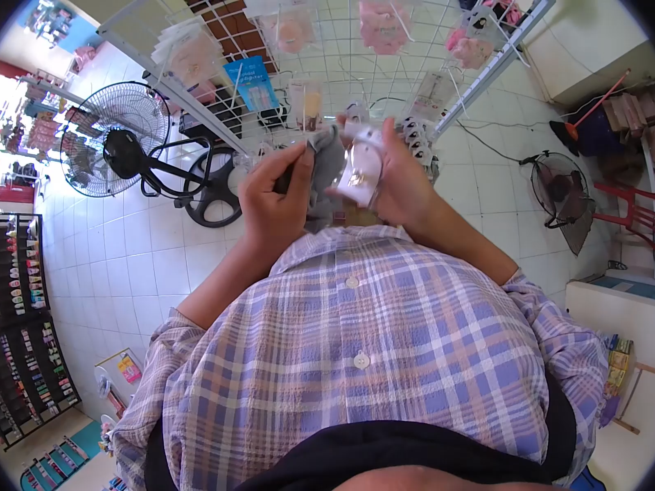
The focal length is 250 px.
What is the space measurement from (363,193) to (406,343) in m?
0.205

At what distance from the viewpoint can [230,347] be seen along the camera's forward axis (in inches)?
7.19

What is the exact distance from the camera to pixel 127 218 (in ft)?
4.577

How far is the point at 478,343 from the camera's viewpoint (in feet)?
0.461

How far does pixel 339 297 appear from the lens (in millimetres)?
221

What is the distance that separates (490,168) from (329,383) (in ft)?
5.278

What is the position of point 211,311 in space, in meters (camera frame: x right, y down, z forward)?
(-0.144, 0.082, 0.282)

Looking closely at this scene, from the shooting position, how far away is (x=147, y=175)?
758 mm

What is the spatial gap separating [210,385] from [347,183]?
28.1 centimetres

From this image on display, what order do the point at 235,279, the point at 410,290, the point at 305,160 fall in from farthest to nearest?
the point at 235,279, the point at 305,160, the point at 410,290

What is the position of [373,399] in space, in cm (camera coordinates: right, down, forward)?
(3.2, 10.3, 14.4)

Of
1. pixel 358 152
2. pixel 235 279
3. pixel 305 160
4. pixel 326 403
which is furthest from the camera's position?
pixel 358 152

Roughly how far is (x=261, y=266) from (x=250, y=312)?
0.067m

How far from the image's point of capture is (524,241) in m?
1.265

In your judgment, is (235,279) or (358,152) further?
(358,152)

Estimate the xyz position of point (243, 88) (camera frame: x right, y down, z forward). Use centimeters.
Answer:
(-17.9, -33.9, 44.4)

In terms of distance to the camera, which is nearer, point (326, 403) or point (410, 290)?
point (326, 403)

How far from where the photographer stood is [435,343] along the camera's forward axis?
165 millimetres

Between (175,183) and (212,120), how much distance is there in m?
0.928

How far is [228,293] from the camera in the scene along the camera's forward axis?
0.924ft

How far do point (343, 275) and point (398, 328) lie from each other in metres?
0.081

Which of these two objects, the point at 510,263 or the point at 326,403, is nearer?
the point at 326,403

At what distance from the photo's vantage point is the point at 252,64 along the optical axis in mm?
376
